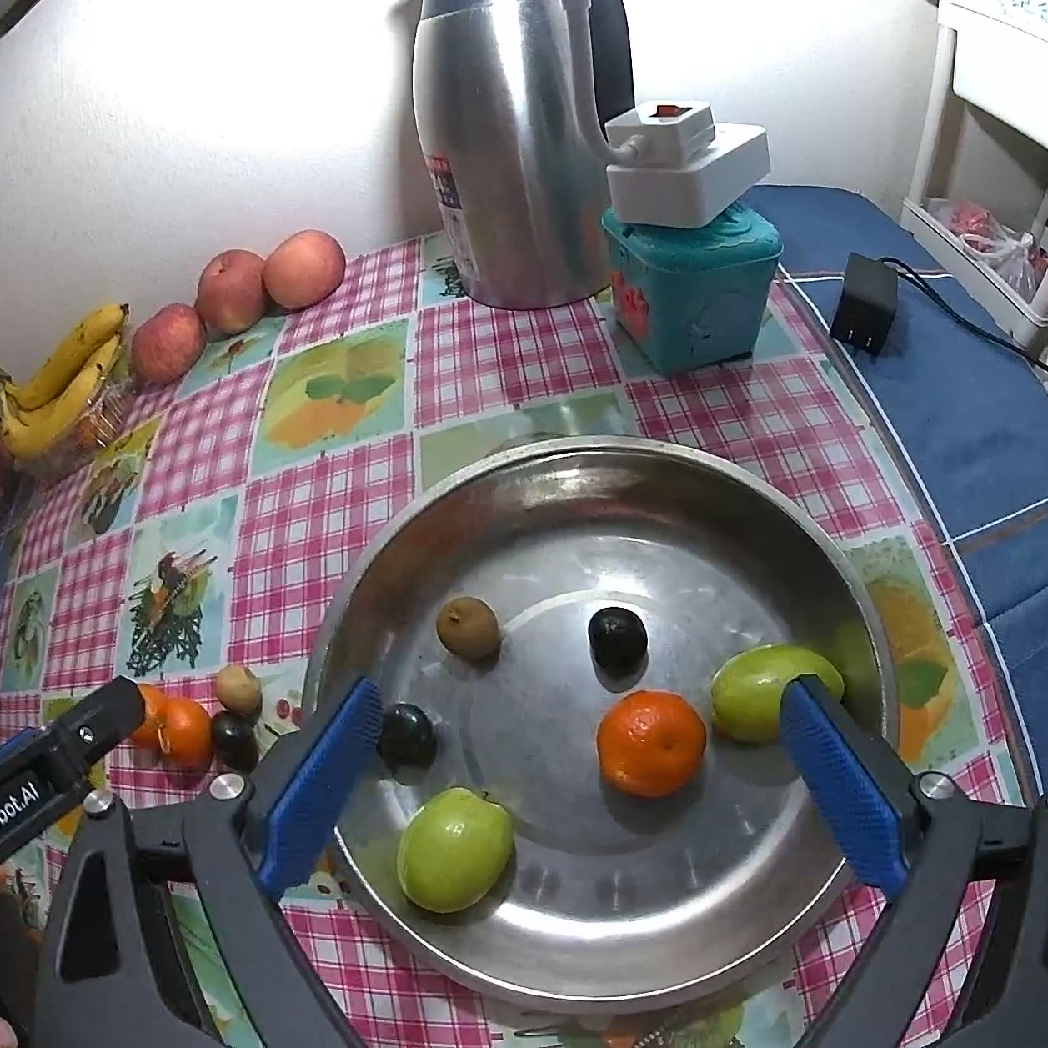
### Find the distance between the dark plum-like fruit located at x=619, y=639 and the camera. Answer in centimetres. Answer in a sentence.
Along the camera's viewing axis, the dark plum-like fruit located at x=619, y=639 is 19.5 cm out.

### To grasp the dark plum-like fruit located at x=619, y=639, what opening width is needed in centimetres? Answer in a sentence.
To grasp the dark plum-like fruit located at x=619, y=639, the gripper must open about 2.3 cm.

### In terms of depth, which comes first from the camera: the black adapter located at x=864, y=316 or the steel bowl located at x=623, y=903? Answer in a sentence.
When the black adapter located at x=864, y=316 and the steel bowl located at x=623, y=903 are compared by distance to the camera, the closer is the steel bowl.

